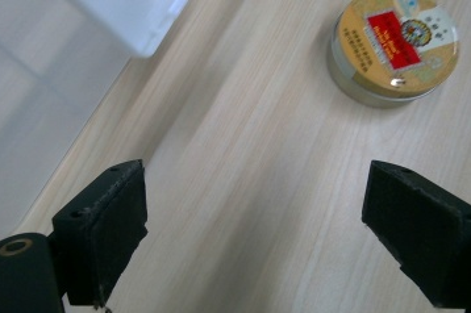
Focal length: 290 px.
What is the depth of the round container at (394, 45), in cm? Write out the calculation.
Real size ≈ 7.2 cm
Opposite edges: (329, 53), (458, 53)
Size in the image = 458 - 329 = 129 px
Depth = focal length · real size / size in the image = 290 · 7.2 / 129 = 16.2 cm
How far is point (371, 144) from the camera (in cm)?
17.2
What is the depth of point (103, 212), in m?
0.07
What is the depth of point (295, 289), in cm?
15.1
